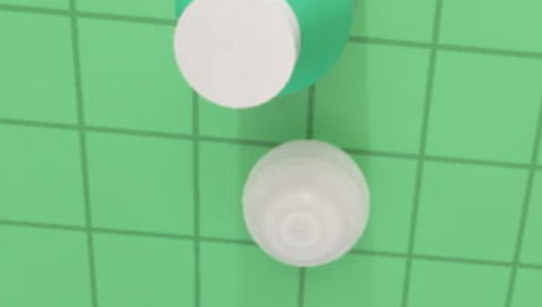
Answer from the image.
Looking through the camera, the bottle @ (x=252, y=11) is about twenty centimetres away.
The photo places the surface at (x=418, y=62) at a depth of thirty-six centimetres.
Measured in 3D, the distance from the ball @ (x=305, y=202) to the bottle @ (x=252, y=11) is fourteen centimetres.
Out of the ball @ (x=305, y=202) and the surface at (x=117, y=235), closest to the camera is the ball @ (x=305, y=202).
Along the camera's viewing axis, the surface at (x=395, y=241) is thirty-nine centimetres out.
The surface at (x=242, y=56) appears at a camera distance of twenty centimetres.
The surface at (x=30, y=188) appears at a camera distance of forty-one centimetres.
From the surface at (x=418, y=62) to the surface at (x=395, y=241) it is nine centimetres.
